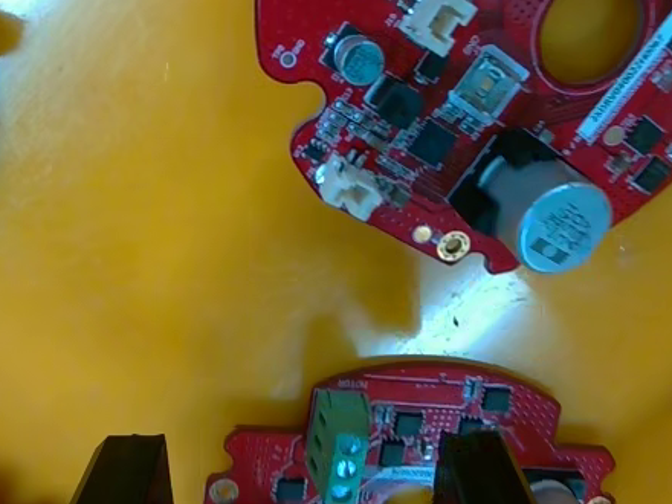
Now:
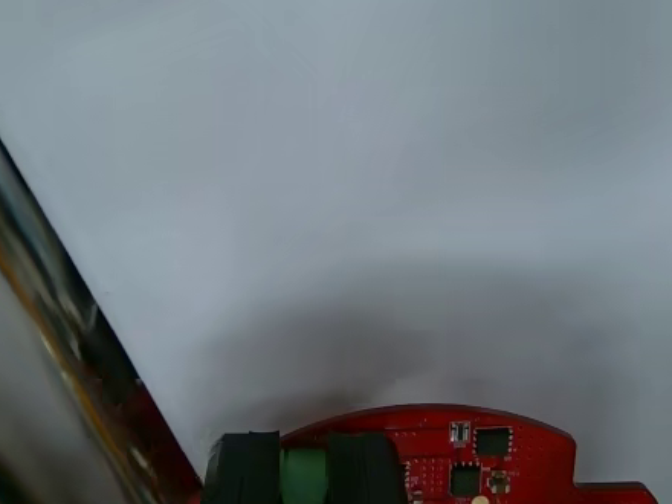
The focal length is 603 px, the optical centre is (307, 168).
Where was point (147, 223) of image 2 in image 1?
out of view
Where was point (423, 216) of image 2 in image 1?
out of view
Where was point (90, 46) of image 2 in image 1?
out of view
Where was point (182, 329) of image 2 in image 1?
out of view
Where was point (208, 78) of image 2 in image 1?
out of view
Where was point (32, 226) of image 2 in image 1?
out of view
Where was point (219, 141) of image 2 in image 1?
out of view
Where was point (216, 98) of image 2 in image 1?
out of view
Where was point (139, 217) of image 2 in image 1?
out of view
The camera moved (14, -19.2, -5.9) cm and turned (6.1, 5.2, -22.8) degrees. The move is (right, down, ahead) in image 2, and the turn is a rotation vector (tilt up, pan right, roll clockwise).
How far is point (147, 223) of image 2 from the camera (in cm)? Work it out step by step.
Same point in image 1: out of view, so can't triangulate
Depth by eye ≈ 11.5 cm
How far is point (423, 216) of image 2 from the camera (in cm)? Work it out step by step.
Same point in image 1: out of view, so can't triangulate
Depth by eye ≈ 11.6 cm
